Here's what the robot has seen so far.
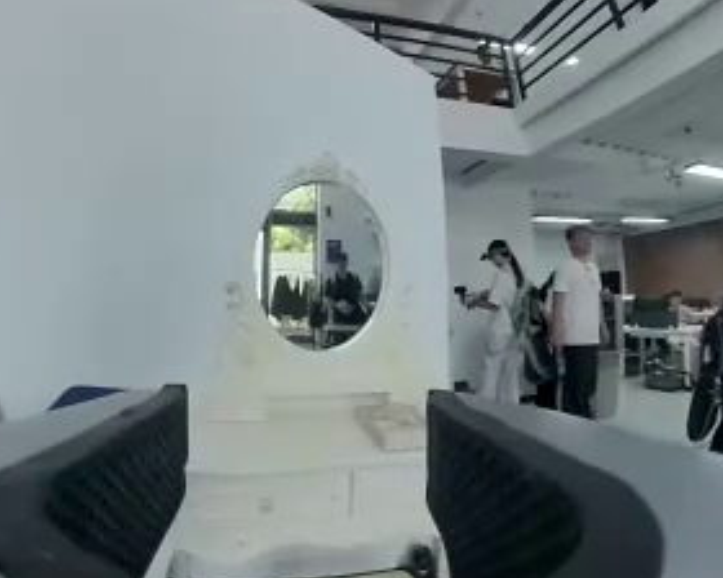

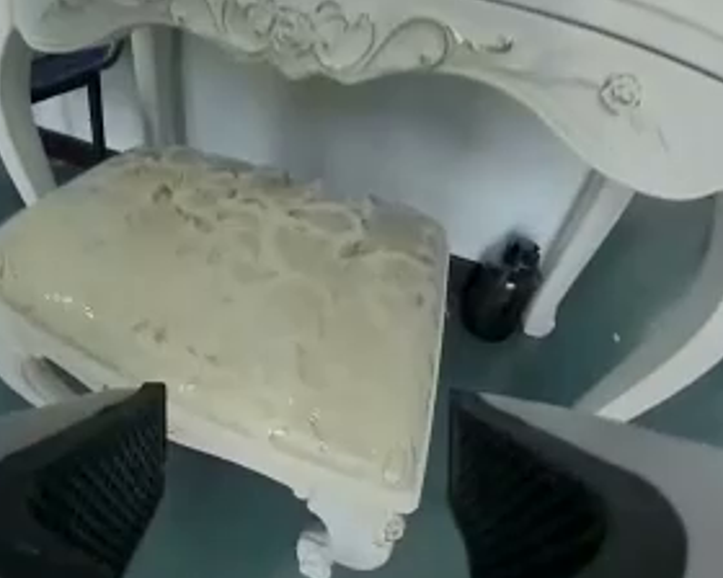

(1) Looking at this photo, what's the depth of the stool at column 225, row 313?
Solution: approximately 0.23 m
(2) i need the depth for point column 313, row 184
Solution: approximately 0.36 m
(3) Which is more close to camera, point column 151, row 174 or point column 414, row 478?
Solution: point column 414, row 478
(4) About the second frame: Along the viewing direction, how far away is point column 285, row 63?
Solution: approximately 0.28 m
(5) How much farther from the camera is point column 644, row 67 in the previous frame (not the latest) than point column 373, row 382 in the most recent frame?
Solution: 1.98 m
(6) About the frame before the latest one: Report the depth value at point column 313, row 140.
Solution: approximately 1.30 m
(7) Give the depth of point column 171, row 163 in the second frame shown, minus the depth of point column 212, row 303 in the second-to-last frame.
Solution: -0.88 m
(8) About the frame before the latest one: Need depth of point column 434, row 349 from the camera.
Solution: approximately 1.44 m
